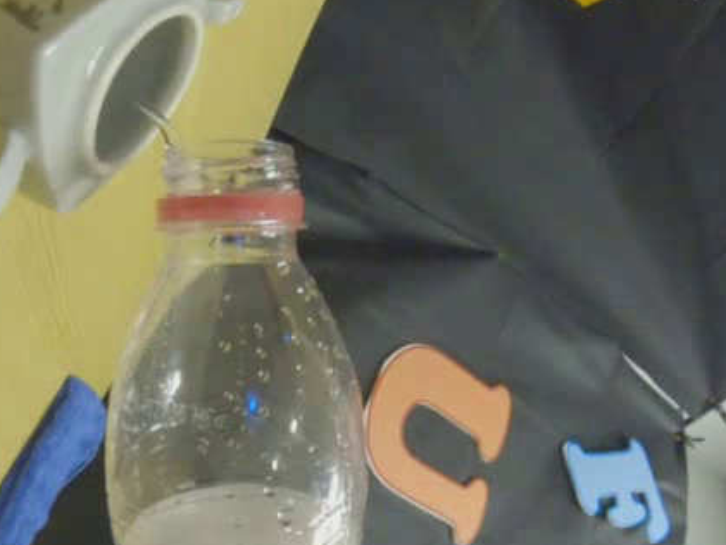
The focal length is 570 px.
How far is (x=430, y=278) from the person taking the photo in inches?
43.11

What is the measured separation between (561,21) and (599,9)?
0.481ft

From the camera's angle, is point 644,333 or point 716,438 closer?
point 644,333

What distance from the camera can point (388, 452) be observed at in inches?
31.88

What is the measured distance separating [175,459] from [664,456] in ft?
5.340

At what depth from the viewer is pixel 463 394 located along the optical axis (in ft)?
3.195

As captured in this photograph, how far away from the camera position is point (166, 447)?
0.089 m

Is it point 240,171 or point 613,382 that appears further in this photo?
point 613,382

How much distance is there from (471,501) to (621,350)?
77.1 cm

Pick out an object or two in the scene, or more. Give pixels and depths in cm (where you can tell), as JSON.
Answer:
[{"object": "blue cloth", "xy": [6, 523], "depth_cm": 34.6}, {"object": "water bottle", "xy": [238, 440]}]

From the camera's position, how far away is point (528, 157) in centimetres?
103.1

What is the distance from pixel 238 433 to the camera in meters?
0.090

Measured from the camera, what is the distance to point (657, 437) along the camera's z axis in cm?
134.9

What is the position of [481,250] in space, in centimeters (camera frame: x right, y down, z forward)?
(26.9, -5.9, 121.8)

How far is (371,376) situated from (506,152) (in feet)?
1.809

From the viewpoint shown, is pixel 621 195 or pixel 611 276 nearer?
pixel 621 195

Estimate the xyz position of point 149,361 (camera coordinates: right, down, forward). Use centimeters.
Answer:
(-3.9, 1.8, 9.5)

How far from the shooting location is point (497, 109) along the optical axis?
0.969 metres
